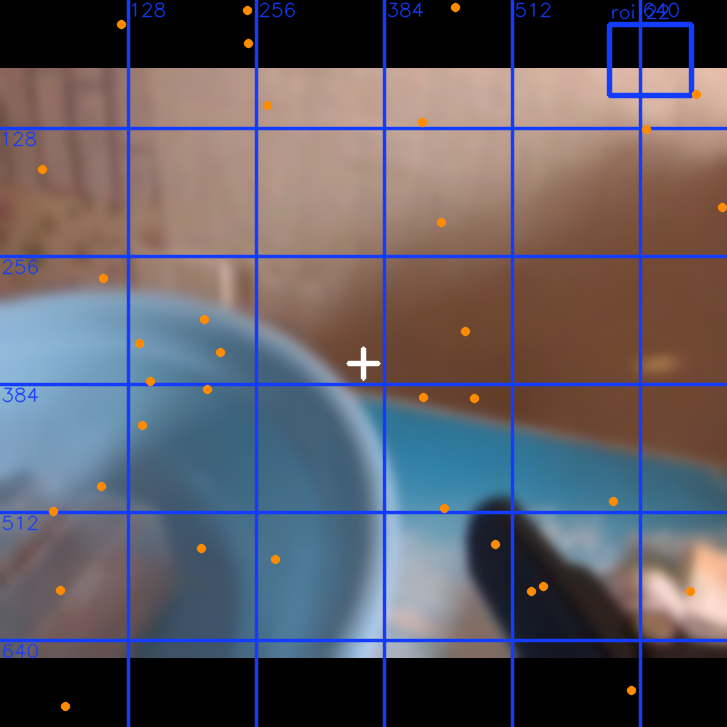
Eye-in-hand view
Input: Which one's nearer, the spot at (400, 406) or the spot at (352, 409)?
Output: the spot at (352, 409)
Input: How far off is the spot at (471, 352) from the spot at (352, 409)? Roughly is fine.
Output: about 65 centimeters
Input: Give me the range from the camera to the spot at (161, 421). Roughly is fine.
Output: about 28 centimeters
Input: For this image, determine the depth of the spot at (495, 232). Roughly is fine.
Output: about 73 centimeters
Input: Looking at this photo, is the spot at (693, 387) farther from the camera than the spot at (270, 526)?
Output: yes
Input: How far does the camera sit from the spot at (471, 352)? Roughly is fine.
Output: about 85 centimeters
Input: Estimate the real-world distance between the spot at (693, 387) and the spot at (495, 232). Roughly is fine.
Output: about 39 centimeters
